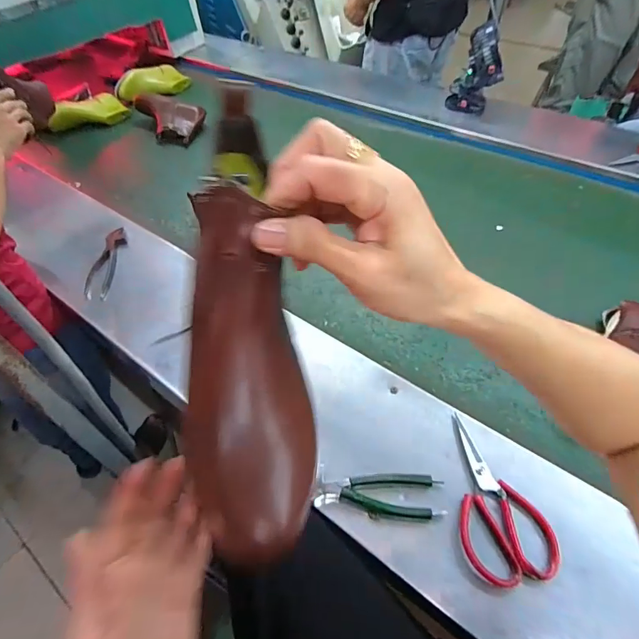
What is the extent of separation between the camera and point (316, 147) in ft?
0.69

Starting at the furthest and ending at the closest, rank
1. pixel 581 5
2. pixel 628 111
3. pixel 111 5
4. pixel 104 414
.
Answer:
pixel 581 5 → pixel 111 5 → pixel 628 111 → pixel 104 414

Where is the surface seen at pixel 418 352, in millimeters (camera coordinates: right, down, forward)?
(168, 57, 707)

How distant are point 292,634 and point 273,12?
2.13 m

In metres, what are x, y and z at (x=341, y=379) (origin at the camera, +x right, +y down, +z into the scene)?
(0.033, 0.095, 0.642)

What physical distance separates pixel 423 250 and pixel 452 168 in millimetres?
817

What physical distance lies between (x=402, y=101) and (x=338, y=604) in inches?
51.38

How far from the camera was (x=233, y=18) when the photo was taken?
215.8 cm

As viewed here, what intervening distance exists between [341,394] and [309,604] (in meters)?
0.27

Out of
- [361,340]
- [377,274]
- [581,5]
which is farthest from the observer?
[581,5]

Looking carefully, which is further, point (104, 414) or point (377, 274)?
point (104, 414)

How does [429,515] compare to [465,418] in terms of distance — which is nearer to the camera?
[429,515]

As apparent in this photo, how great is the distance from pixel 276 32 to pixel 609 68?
1364mm

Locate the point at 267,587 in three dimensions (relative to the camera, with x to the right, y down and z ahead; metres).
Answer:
(-0.060, 0.310, 0.473)

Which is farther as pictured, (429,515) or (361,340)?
(361,340)

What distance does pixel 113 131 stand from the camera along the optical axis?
49.72 inches

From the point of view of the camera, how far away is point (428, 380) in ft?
2.18

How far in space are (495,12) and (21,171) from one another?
1.33 m

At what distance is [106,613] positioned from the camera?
0.765ft

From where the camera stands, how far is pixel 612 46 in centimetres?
159.7

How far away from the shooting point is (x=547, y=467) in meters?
0.53

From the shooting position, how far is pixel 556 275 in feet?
2.73

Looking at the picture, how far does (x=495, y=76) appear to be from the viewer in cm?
107.8
